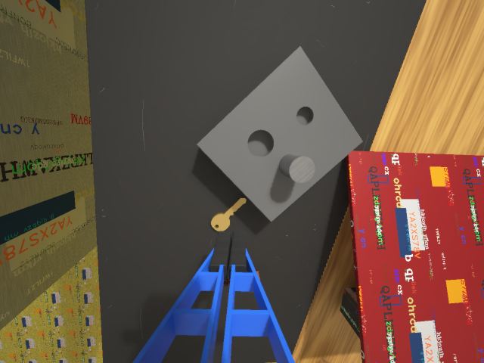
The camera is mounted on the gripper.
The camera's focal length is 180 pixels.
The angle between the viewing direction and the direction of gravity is 15°.
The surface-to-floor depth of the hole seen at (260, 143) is 0.9 centimetres.
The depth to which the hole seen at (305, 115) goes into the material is 0.7 centimetres.
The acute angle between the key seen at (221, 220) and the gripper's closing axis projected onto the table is 44°.
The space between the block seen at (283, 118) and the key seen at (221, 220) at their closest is 0.5 centimetres.
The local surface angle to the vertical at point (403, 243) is 69°.
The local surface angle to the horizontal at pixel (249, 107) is 0°.
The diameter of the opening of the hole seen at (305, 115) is 1.5 centimetres.
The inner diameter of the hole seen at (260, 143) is 2.2 centimetres.
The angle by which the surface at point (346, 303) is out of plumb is 0°.
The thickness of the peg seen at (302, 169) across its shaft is 2.0 centimetres.
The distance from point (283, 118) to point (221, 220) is 11.6 centimetres.
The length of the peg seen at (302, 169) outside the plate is 2.4 centimetres.
